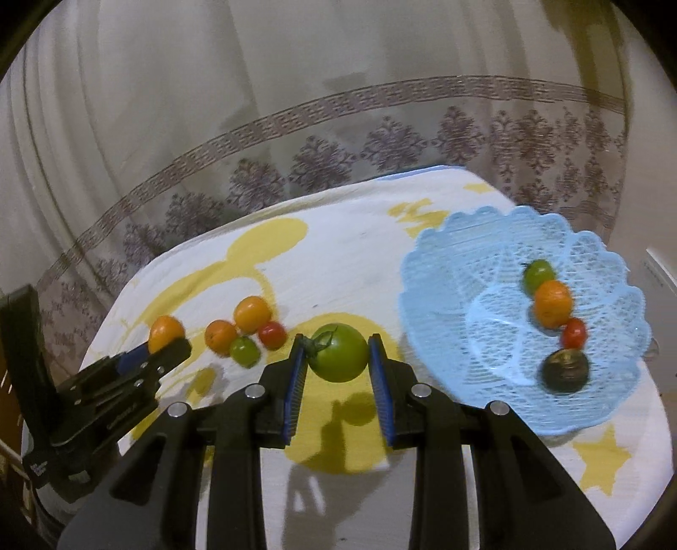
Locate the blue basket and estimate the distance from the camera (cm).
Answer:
(440, 271), 21.2 cm

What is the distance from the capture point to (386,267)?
0.284 meters

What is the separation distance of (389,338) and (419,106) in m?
0.459

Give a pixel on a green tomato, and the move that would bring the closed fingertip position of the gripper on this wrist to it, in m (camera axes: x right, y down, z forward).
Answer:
(339, 358), offset (0.000, 0.000, -0.017)

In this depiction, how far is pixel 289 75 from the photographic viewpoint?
0.374m

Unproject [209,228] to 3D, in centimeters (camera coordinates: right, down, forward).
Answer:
(-30.4, -11.6, 57.0)

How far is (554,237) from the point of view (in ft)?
0.620

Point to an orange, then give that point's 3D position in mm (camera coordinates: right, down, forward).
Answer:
[165, 331], at (-136, 44, 173)

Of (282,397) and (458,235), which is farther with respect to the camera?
(458,235)

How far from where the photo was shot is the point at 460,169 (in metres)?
0.413

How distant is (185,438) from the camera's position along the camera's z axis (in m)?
0.053

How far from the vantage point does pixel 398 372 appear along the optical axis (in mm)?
90

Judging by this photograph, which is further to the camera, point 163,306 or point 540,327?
point 163,306

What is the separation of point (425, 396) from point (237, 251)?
1.338 ft

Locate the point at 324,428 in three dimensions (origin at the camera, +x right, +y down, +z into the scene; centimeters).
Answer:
(-0.9, 11.7, 17.7)

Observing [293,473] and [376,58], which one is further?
[376,58]

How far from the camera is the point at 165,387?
0.795ft

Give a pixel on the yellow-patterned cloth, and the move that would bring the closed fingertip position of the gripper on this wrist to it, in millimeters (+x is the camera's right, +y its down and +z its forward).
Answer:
(364, 254), offset (34, -63, 183)

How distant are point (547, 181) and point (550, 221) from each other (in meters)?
0.375

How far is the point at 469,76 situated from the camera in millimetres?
360

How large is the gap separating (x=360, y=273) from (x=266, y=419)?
0.234 m
